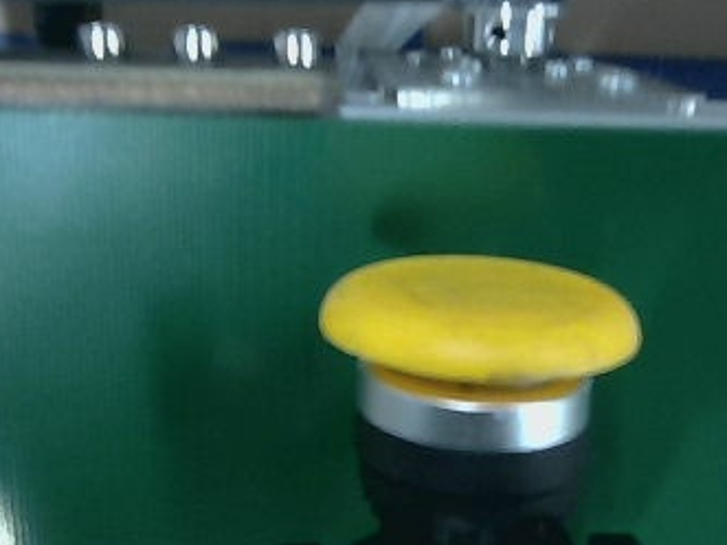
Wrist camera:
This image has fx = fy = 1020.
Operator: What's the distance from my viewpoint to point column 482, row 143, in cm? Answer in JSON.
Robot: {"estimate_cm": 15}
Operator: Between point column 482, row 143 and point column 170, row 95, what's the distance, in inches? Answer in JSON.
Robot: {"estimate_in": 2}
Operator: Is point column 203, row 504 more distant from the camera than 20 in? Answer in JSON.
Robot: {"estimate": false}
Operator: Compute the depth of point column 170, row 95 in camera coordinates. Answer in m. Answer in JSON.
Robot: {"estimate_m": 0.15}
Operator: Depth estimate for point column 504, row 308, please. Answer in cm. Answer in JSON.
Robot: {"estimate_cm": 14}
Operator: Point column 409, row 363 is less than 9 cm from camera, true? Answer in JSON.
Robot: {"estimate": false}
